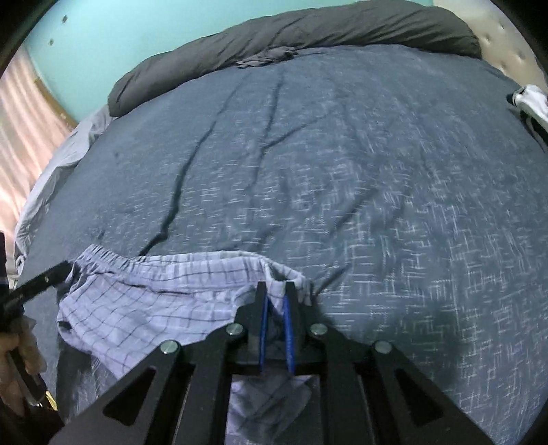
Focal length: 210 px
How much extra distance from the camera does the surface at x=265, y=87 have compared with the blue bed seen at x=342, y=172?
Something like 0.178 metres.

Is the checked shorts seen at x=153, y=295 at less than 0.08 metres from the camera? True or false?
False

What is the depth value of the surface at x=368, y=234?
Close to 0.152 metres.

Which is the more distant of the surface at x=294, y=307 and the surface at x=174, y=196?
The surface at x=174, y=196 is further away.

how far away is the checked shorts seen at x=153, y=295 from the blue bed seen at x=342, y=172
Just about 0.214 metres.

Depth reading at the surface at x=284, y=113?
It's roughly 0.274 metres from the lens.

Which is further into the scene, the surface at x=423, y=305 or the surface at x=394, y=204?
The surface at x=394, y=204 is deeper.

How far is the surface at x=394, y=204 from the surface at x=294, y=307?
Just about 0.127 metres.

